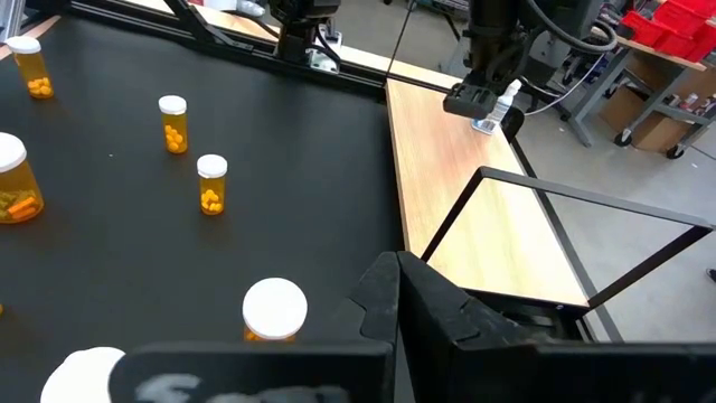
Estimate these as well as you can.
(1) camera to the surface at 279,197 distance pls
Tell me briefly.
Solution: The camera is 41.6 cm from the surface at 279,197.
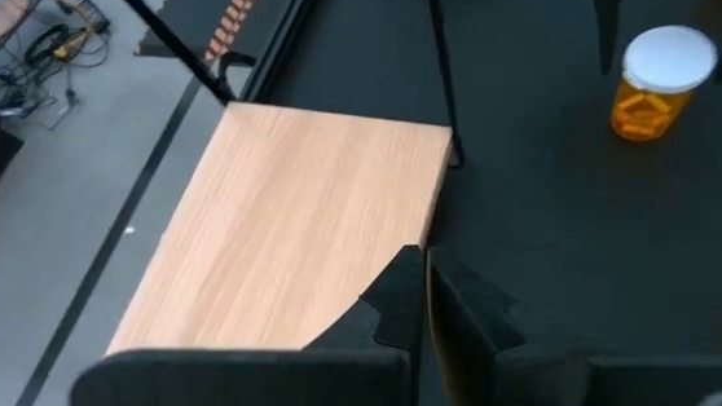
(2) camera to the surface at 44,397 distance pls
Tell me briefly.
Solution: The camera is 142.0 cm from the surface at 44,397.
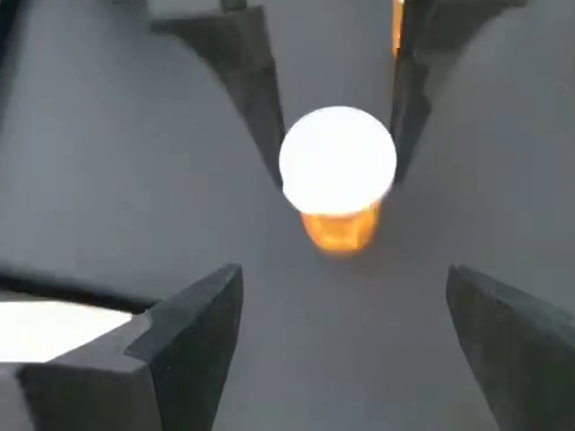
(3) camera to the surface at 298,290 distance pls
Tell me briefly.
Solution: The camera is 25.3 cm from the surface at 298,290.
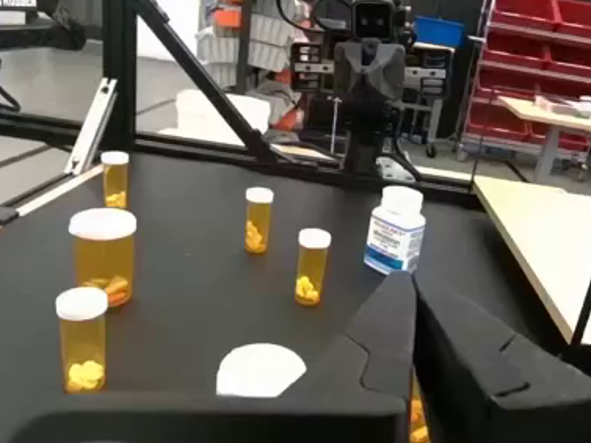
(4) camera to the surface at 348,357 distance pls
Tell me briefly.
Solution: The camera is 6.7 cm from the surface at 348,357.
